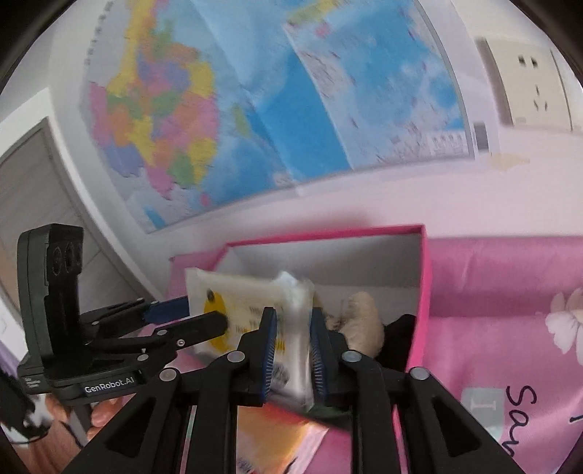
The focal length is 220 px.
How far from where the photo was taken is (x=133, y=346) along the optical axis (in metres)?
0.11

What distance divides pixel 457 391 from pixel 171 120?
20.25 inches

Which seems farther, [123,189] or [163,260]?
[163,260]

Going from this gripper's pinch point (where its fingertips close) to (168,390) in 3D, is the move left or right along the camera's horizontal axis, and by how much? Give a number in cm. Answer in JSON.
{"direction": "left", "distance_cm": 4.1}

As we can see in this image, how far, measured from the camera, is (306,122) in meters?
0.21

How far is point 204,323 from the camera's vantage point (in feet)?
0.49

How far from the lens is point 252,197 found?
0.33 m

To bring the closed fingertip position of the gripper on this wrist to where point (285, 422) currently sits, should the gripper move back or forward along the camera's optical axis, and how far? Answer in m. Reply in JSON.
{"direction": "forward", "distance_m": 0.021}

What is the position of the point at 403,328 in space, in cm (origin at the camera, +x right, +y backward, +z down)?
(9.8, -17.5, 6.4)

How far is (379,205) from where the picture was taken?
0.24m

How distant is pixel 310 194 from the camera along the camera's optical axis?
275 millimetres

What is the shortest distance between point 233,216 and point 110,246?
4.323 ft

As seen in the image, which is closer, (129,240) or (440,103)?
(440,103)

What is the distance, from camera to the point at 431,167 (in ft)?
0.59

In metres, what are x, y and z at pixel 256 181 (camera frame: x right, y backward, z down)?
(-0.051, -0.299, -0.104)

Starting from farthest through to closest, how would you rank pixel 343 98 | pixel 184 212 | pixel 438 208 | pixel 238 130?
1. pixel 184 212
2. pixel 238 130
3. pixel 438 208
4. pixel 343 98

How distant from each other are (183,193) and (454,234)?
0.46 metres

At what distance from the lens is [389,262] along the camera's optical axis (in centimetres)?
22.9

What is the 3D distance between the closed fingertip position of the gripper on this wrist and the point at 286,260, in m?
0.18

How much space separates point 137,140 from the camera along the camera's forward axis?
1.171ft

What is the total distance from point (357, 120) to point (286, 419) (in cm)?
27.7

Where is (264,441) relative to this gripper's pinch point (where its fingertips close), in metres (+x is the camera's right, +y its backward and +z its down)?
(-0.025, -0.010, 0.118)

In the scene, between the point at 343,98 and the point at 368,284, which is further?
the point at 368,284

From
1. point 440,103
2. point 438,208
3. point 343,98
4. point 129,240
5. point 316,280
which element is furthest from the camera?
point 129,240

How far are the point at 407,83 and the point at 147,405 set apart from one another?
25.7cm

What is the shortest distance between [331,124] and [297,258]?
0.17 metres

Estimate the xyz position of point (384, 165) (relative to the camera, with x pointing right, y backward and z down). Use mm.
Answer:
(94, -204, -92)
